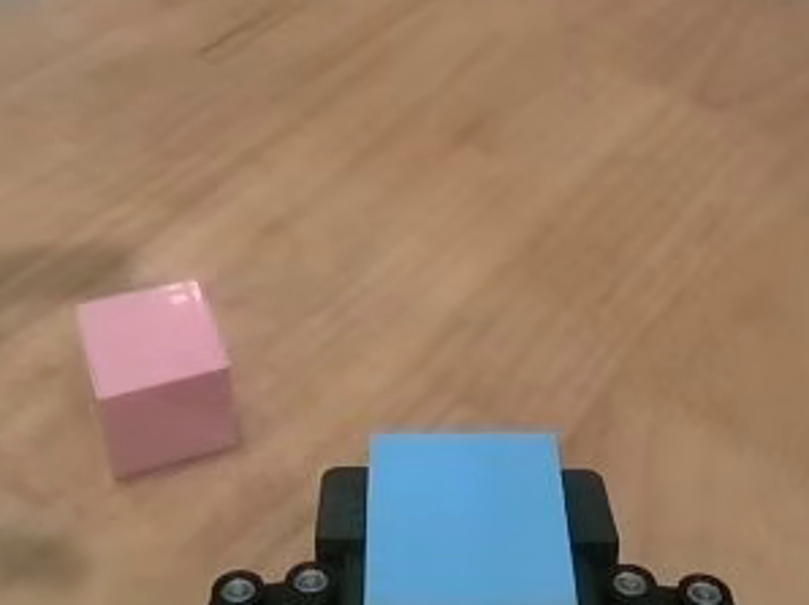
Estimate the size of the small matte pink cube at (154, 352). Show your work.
Real span ≈ 4.1 cm
Edge pixels: (140, 292), (181, 461)
Span in the image = √((181 - 140)² + (461 - 292)²) = 174 px
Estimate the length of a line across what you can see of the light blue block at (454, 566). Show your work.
Real span ≈ 2.7 cm
Edge pixels: (366, 569), (570, 564)
Span in the image = √((570 - 366)² + (569 - 564)²) = 204 px
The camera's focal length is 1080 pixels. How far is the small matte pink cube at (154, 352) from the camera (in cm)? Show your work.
Distance from the camera = focal length × real span / span in the image = 1080 × 4.1 / 174 = 25.4 cm
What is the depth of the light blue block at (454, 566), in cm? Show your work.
Distance from the camera = focal length × real span / span in the image = 1080 × 2.7 / 204 = 14.3 cm
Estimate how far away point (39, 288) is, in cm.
29.9
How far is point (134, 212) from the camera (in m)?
0.325
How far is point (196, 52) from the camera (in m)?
0.393
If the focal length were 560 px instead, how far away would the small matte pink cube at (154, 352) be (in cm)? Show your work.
Distance from the camera = focal length × real span / span in the image = 560 × 4.1 / 174 = 13.2 cm
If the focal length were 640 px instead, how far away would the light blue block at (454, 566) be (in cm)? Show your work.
Distance from the camera = focal length × real span / span in the image = 640 × 2.7 / 204 = 8.5 cm
